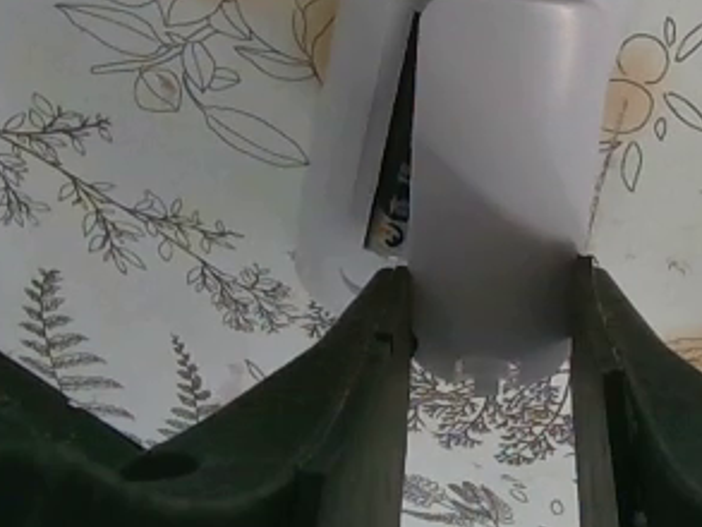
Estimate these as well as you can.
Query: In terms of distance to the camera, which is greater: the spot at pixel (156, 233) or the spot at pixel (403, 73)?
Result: the spot at pixel (156, 233)
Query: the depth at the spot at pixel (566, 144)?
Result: around 137 mm
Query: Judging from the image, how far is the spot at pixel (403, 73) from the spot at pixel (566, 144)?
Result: around 27 mm
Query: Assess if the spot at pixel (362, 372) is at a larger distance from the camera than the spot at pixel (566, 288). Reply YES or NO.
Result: NO
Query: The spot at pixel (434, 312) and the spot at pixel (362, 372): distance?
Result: around 49 mm
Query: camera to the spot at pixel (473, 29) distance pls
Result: around 131 mm
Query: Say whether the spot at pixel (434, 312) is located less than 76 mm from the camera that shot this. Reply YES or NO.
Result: NO
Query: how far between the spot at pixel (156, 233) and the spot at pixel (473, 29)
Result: around 88 mm
